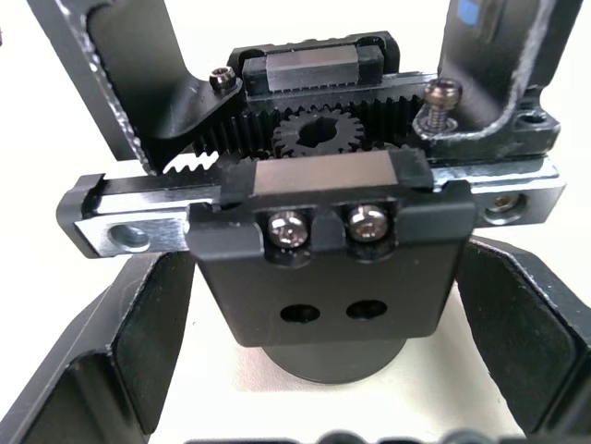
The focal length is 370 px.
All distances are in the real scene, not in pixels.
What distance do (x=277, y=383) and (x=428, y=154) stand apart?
0.236ft

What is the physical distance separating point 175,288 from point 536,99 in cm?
7.7

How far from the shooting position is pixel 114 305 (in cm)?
6.5

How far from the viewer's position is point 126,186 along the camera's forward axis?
0.062 meters

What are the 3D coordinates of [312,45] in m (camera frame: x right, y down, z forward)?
(0.004, -0.039, 0.078)

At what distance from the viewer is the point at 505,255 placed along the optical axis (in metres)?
0.073

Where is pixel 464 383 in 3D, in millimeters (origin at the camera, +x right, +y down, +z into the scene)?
(43, 40, 92)

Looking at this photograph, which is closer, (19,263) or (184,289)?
(184,289)

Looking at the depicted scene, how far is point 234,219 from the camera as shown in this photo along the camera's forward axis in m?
0.053

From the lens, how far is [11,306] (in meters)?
0.124

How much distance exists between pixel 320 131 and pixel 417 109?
0.067 ft

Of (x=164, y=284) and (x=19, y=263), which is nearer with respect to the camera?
(x=164, y=284)

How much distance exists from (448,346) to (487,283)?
29mm

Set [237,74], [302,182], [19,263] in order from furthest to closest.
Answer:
[19,263] > [237,74] > [302,182]

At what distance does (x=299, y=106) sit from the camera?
2.87 inches

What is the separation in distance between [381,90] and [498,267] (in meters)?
0.043

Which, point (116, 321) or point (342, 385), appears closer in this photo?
point (116, 321)

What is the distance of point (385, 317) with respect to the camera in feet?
0.209

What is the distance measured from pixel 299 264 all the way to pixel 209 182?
21 millimetres

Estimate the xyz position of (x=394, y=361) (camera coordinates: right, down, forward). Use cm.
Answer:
(2.7, 3.7, 9.9)

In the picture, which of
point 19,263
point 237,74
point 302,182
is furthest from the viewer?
point 19,263

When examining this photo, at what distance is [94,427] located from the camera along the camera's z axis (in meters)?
0.059

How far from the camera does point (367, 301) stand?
63 millimetres
